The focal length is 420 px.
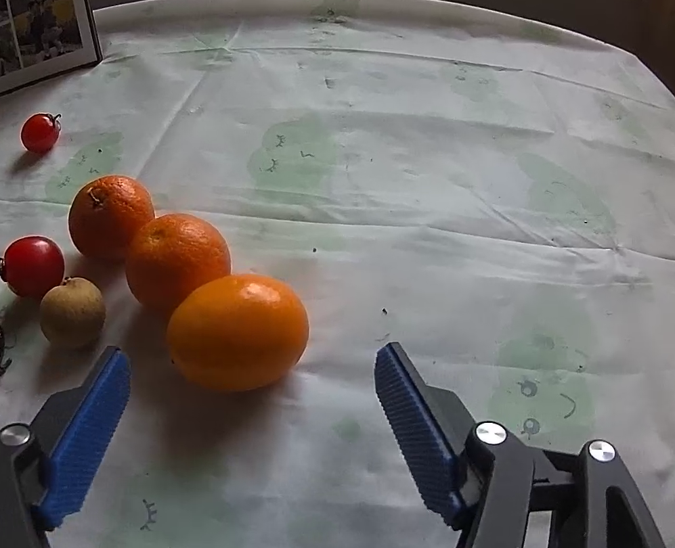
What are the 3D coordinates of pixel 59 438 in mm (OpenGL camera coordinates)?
(-54, -36, -66)

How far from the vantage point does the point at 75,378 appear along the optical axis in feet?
0.43

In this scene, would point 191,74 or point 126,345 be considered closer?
point 126,345

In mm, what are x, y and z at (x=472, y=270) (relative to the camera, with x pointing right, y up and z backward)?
(57, 1, -168)

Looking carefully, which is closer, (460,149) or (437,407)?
(437,407)

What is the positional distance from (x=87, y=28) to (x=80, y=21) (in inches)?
0.44

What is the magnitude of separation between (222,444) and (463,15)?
1.346ft

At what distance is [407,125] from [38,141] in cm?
23.6

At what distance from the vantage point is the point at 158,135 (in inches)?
8.81

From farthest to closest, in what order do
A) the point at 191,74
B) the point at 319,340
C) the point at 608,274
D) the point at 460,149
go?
the point at 191,74 > the point at 460,149 > the point at 608,274 > the point at 319,340

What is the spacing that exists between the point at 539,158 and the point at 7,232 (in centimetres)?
30.6

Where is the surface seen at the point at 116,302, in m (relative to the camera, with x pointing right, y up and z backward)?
(-0.089, -0.013, -0.152)

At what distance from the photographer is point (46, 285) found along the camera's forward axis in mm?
144

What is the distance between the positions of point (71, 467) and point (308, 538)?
7.2 centimetres

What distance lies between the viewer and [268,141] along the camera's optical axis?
21.9cm

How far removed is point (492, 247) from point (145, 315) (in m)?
0.15

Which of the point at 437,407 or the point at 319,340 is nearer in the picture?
the point at 437,407

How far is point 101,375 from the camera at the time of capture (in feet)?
0.30

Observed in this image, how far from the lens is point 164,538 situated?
0.10 metres

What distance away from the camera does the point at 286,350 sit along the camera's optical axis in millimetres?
121

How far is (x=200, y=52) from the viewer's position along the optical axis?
0.975ft

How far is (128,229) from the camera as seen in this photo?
0.498ft

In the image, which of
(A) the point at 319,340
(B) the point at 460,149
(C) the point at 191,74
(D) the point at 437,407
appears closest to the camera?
(D) the point at 437,407
